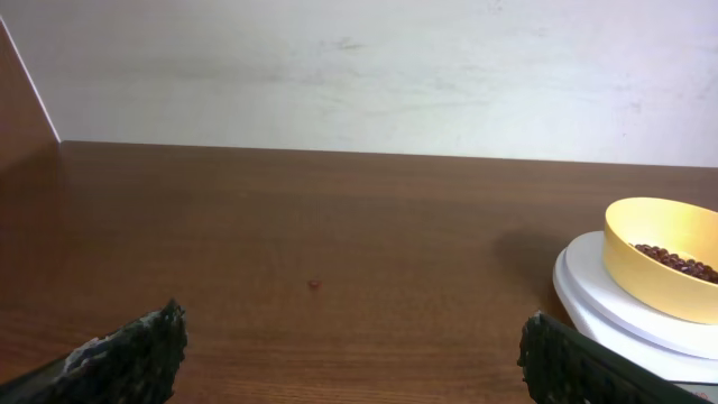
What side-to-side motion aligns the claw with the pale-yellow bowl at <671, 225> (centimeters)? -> That's 28.3 cm to the right.
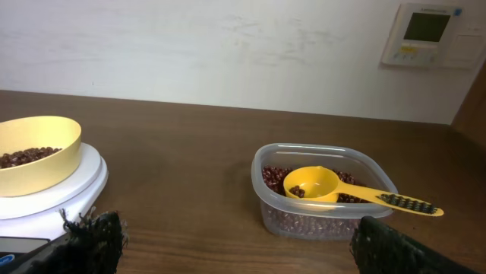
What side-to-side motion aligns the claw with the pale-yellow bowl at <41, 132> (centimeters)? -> That's 27.1 cm to the left.
